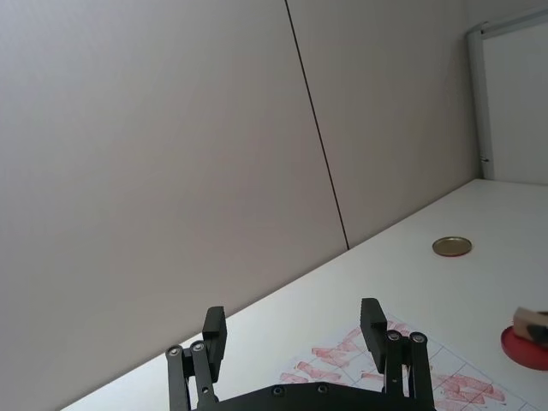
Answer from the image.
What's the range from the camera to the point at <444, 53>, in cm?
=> 75.2 cm, roughly.
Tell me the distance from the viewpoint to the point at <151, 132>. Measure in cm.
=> I'd say 49.1 cm.
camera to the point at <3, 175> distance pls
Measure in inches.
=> Maybe 16.5 in.
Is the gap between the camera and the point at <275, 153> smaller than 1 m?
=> Yes
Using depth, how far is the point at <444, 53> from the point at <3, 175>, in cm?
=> Roughly 84.9 cm.
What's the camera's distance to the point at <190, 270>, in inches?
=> Looks like 21.4 in.
